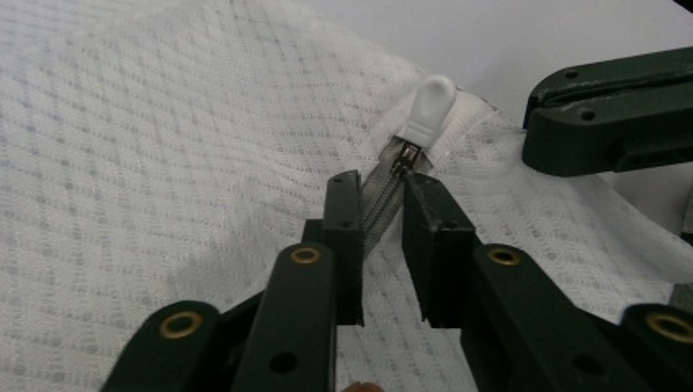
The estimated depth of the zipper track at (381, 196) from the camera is 108 mm.
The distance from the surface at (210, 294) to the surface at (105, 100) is 78 mm.
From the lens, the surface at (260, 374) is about 44 mm away.
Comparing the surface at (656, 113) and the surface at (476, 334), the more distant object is the surface at (656, 113).
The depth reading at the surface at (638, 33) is 232 mm.
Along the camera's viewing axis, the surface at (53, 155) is 110 mm out.
